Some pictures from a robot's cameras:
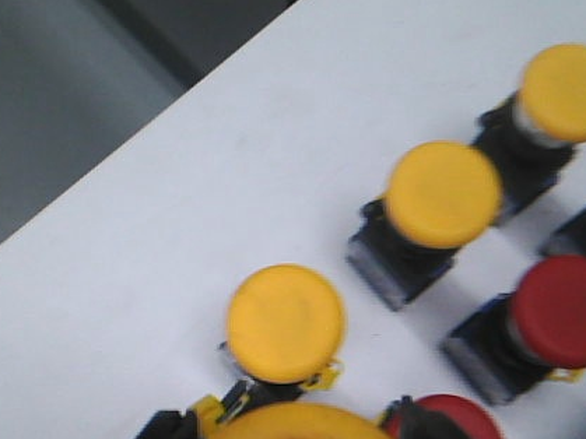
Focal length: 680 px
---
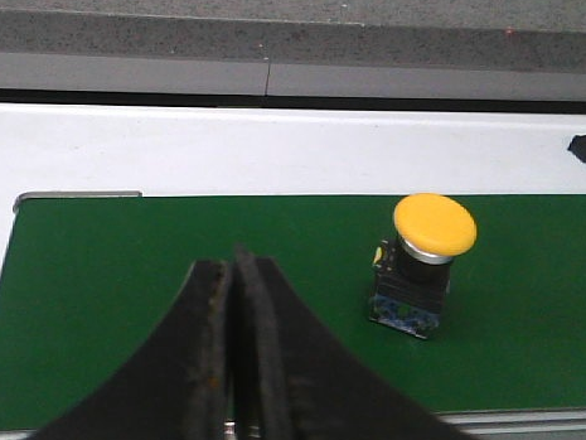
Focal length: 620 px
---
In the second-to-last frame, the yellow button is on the right.
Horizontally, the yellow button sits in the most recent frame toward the right.
